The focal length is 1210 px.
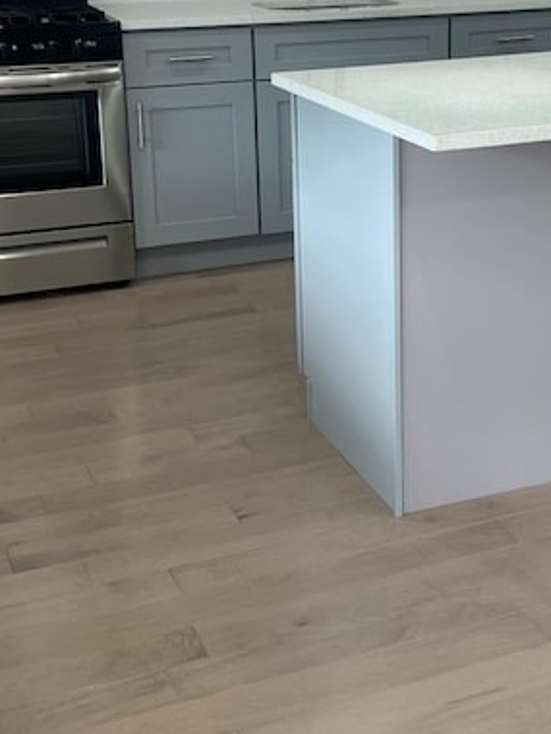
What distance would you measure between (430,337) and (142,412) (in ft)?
3.38

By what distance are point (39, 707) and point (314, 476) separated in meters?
0.95

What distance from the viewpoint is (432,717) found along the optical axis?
216 centimetres

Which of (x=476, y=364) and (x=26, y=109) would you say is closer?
(x=476, y=364)

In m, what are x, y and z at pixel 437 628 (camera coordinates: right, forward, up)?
(0.32, 2.40, -0.50)

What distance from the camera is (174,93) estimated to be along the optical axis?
14.1ft

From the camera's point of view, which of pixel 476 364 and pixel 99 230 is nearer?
pixel 476 364

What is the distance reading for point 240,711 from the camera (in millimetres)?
2209

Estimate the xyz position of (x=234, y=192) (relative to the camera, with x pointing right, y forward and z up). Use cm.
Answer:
(-15, 447, 65)

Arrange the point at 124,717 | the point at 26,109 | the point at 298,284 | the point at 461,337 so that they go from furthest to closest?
1. the point at 26,109
2. the point at 298,284
3. the point at 461,337
4. the point at 124,717

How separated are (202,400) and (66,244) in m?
1.15

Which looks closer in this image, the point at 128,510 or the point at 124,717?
the point at 124,717

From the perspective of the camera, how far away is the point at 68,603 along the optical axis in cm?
256

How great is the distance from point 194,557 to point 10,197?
1945mm

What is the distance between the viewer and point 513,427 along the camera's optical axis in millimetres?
2834

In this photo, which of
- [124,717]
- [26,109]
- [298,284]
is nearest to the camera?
[124,717]

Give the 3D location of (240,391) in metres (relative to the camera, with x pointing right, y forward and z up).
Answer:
(-0.10, 3.50, -0.06)

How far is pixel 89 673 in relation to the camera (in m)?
2.34

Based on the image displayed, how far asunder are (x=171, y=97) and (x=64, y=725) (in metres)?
2.60

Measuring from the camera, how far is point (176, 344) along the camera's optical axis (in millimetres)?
3875

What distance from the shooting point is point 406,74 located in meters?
2.87

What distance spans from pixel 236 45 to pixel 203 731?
9.04 ft

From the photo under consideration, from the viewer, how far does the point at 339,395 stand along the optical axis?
3.05 m
